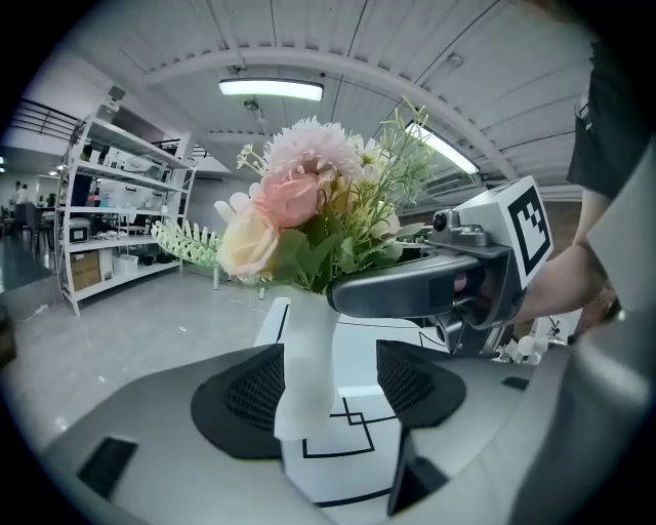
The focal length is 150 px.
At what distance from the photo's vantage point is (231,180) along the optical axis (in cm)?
445.1

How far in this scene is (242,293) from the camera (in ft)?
6.91

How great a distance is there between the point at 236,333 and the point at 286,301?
1.17 metres

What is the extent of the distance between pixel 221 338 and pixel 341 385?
141.4 cm

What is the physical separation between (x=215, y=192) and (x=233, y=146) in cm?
245.6

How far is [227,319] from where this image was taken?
1433 millimetres

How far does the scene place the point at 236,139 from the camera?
7.825 feet

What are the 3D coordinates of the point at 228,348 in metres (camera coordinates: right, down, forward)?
(-0.871, 0.707, 1.080)

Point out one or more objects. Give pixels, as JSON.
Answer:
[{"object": "white vase", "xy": [309, 380]}]

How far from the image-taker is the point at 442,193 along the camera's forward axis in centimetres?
264.2

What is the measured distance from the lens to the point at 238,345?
1154 millimetres

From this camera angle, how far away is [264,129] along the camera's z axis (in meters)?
2.24

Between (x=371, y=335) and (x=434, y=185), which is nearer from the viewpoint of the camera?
(x=371, y=335)

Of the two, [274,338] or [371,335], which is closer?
[274,338]

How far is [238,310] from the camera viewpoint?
5.492 feet

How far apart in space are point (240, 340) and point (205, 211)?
554.1 centimetres

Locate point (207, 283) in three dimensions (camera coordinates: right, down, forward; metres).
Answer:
(-1.948, 0.293, 2.066)
